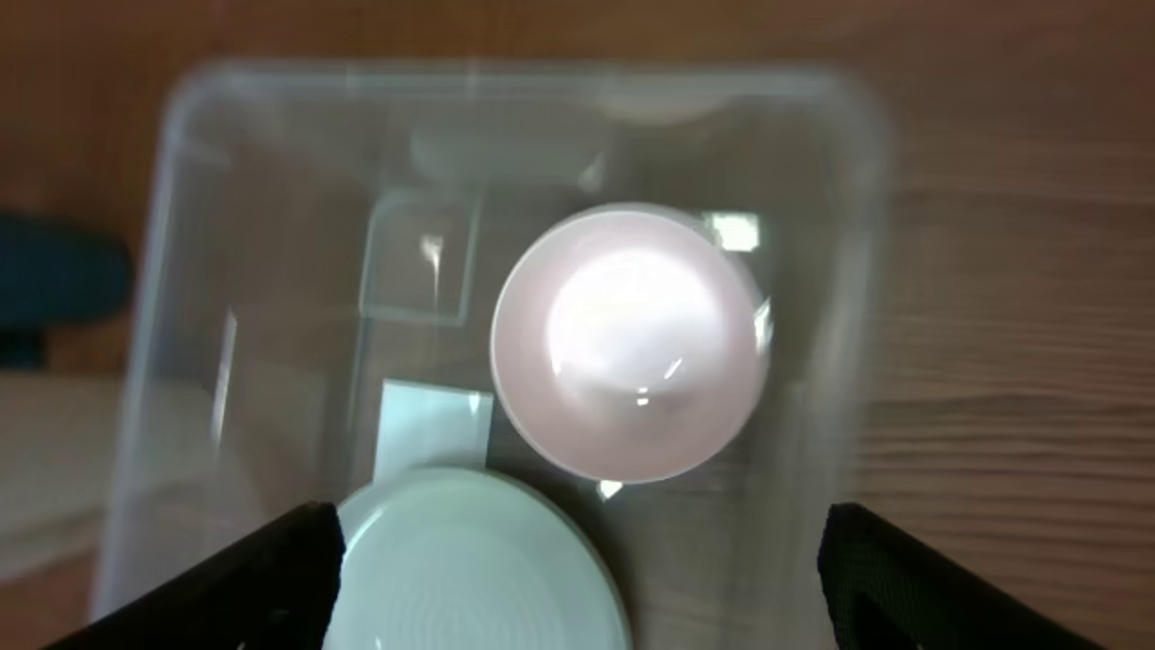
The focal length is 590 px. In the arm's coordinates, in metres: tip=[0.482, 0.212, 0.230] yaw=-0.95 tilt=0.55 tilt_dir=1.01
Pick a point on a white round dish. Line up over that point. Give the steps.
White round dish: at (627, 360)
Spot straight below the gripper: (658, 434)
Error right in the image ≈ -0.015 m
Error up in the image ≈ 0.031 m
Image right, in the arm's axes = (cos(yaw), sin(yaw)) = (cos(-0.95), sin(-0.95)) = (0.582, -0.813)
Image up, in the arm's axes = (-sin(yaw), cos(yaw)) = (0.813, 0.582)
Move = error right * image right + error up * image up = -0.015 * (0.582, -0.813) + 0.031 * (0.813, 0.582) = (0.016, 0.030) m
New position = tip + move = (0.482, 0.212) + (0.016, 0.030) = (0.498, 0.242) m
Distance to move = sqrt(0.016^2 + 0.030^2) = 0.034 m
Already lined up (within 0.02 m)? 0.034 >= 0.02, so no
